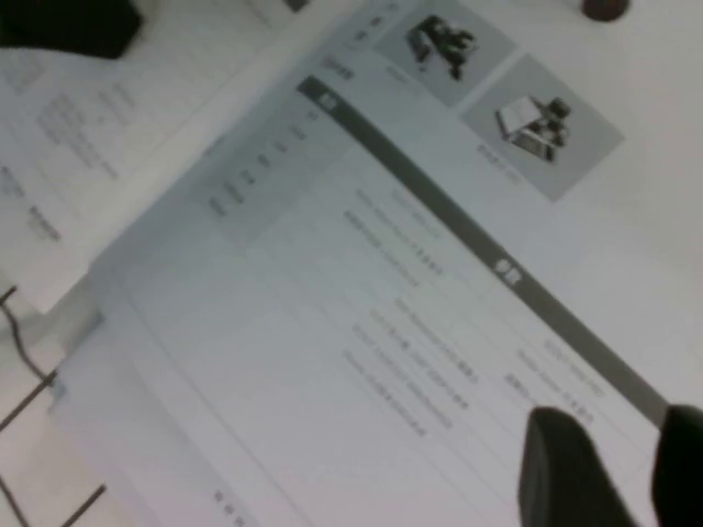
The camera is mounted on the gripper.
Query: Of the two, the spot at <214, 221> and the spot at <476, 402>, which one is farther back? Answer in a sentence.
Result: Of the spot at <214, 221> and the spot at <476, 402>, the more remote from the camera is the spot at <214, 221>.
Query: What's the depth of the spot at <664, 176> in this frame? Answer in a sentence.
Result: In camera coordinates, the spot at <664, 176> has a depth of 0.222 m.
Query: The spot at <654, 275>: more than 0.47 m from the lens or not? True or false?
Result: False
Query: Estimate the real-world distance between the spot at <654, 275> and the spot at <288, 365>. Answer in a sentence.
Result: Between the spot at <654, 275> and the spot at <288, 365>, the distance is 0.123 m.
Query: How far does the spot at <592, 47> lie from the point of view of this shot? Answer in a sentence.
Result: The distance from the camera to the spot at <592, 47> is 0.235 m.
Query: Report the depth value at the spot at <288, 365>. Answer in a sentence.
Result: In this image, the depth of the spot at <288, 365> is roughly 0.228 m.
Query: I want to know how far the spot at <621, 261> is from the camera. Tell me briefly.
Result: The spot at <621, 261> is at a depth of 0.218 m.
Query: How far apart are the spot at <621, 261> and the spot at <214, 221> in real space, point to point? Answer in a sentence.
Result: Measured in 3D, the distance from the spot at <621, 261> to the spot at <214, 221> is 0.143 m.
